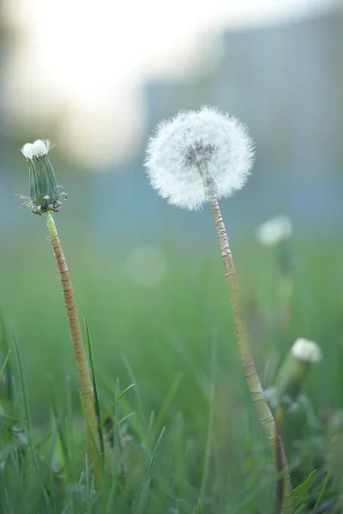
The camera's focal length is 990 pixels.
For the dandelion seed @ (199, 158), is its width over 90 mm?

no

For a two-finger grasp, how wide is the dandelion stem @ (249, 360)? Tell me briefly.

Best guess: 4 mm.

Tell me how long the dandelion stem @ (249, 360) is, end to end. Tell me briefly.

Maybe 117 mm.

How much does the ribbed stem @ (77, 349) measure along its longest side? Answer in a sentence.

My estimate is 103 mm.

